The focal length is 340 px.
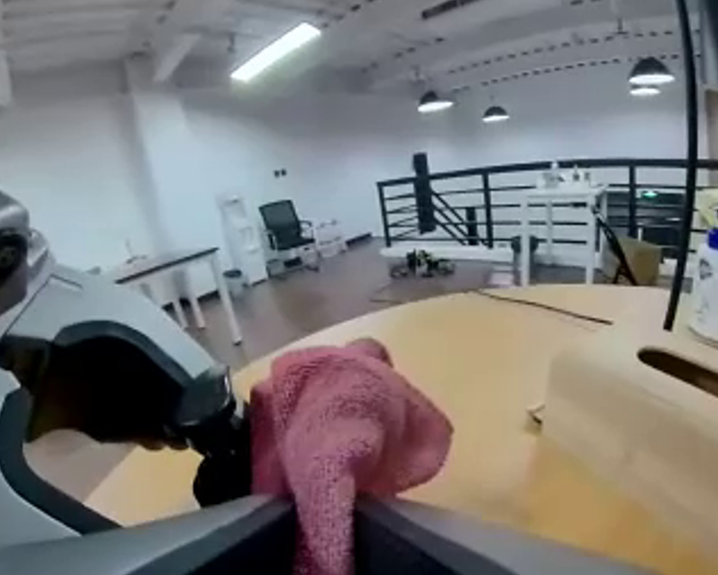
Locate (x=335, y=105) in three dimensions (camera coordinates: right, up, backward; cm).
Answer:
(-31.6, 266.5, -476.4)

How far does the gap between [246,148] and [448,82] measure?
3.392 metres

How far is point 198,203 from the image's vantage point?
3.554m

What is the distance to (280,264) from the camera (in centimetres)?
419.2

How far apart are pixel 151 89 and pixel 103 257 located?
6.142ft

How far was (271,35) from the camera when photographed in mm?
3301

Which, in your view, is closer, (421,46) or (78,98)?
(78,98)

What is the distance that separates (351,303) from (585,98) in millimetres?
4437

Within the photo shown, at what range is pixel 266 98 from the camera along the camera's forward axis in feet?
13.502

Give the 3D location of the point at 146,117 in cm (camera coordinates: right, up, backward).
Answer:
(-218.4, 185.5, -307.4)

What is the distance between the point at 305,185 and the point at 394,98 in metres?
2.329

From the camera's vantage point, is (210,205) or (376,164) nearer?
(210,205)

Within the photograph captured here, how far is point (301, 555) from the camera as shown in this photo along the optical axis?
78mm

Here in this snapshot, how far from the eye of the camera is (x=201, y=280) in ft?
11.400

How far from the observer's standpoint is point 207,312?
3.272m

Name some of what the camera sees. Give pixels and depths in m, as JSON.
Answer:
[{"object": "pink cloth", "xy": [330, 428], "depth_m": 0.101}]

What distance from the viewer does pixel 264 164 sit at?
4153 millimetres

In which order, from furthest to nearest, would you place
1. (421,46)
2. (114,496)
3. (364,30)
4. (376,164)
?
(376,164)
(421,46)
(364,30)
(114,496)
